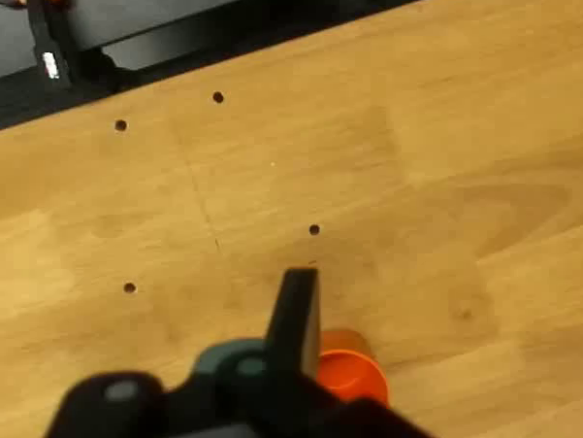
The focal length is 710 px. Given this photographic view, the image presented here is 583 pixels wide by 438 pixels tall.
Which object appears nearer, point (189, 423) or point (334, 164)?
point (189, 423)

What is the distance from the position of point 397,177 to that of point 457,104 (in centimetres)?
7.8

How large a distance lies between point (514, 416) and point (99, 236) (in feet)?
1.272

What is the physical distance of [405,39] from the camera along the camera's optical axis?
56.9 cm

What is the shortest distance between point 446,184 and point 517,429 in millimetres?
231

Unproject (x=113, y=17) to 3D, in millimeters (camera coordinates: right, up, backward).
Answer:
(-138, 159, -588)

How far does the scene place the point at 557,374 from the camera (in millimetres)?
604

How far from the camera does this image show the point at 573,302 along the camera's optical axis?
0.593 m

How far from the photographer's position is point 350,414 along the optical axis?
9.4 cm

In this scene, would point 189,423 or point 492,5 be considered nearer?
point 189,423

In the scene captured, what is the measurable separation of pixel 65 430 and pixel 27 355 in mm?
566

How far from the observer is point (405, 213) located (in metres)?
0.590

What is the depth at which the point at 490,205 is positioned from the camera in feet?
1.919

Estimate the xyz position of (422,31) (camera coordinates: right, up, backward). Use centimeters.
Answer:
(10.6, 15.2, -56.7)

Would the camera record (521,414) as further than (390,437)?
Yes

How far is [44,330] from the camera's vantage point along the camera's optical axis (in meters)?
0.626

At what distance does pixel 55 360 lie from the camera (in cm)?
62.9
